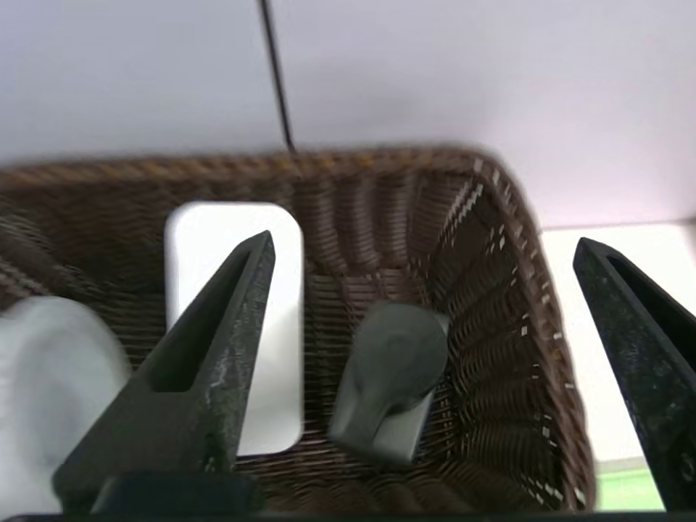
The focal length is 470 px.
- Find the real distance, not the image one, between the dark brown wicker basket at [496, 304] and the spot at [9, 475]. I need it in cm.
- 22.4 cm
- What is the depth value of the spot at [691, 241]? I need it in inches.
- 13.7 in
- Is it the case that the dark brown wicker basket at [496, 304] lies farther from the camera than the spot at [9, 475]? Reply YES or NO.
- YES
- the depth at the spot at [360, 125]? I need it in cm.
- 23.7 cm
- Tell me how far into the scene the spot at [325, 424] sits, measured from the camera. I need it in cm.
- 28.6 cm
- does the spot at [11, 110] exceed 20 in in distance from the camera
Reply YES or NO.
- NO
